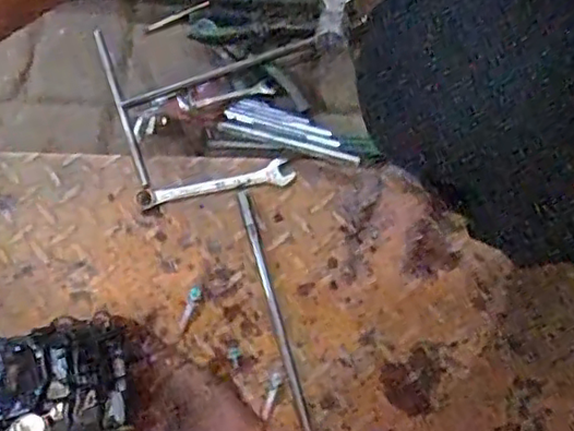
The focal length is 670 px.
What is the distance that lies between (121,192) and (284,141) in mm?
175

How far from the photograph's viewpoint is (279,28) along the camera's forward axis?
71.8 centimetres

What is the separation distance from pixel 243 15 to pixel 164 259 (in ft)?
0.89

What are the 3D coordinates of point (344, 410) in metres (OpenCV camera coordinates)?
(0.054, 0.183, 0.633)

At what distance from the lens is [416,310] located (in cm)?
65.4

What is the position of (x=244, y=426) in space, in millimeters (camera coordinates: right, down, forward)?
(-22, 109, 350)

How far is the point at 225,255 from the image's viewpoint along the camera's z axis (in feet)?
2.21

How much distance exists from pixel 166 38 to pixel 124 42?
1.73 inches

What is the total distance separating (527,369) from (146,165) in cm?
42.0

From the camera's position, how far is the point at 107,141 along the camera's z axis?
72.1 centimetres

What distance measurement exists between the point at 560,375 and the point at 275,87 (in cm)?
39.3

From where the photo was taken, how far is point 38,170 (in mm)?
711

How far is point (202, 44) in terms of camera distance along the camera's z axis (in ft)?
2.33

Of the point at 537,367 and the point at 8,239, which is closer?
the point at 537,367

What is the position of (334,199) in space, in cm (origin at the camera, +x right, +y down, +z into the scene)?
(4.8, -1.6, 67.8)

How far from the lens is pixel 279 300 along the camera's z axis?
0.66 metres

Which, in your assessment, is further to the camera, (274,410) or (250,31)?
(250,31)

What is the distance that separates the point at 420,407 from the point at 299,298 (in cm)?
15.2

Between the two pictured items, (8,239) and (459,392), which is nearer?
(459,392)

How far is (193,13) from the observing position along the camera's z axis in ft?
2.35

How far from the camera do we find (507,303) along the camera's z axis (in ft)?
2.12
